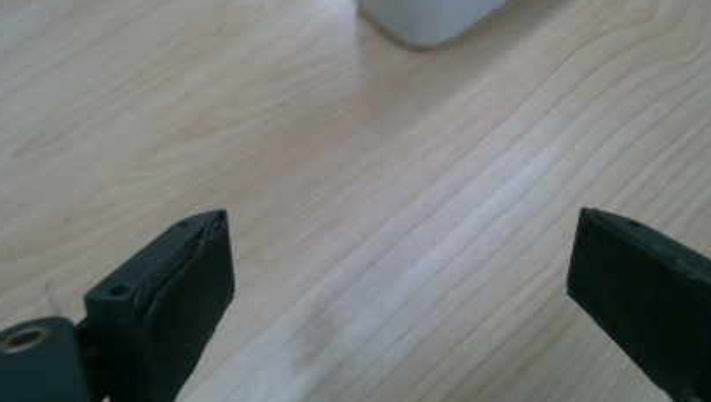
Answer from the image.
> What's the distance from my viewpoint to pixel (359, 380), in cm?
approx. 13.6 centimeters
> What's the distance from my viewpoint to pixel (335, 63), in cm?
approx. 20.0 centimeters
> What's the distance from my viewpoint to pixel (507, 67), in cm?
approx. 18.7 centimeters
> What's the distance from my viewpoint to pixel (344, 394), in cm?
approx. 13.5 centimeters
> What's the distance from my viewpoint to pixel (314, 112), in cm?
approx. 18.8 centimeters
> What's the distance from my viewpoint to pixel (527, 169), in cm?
approx. 16.4 centimeters
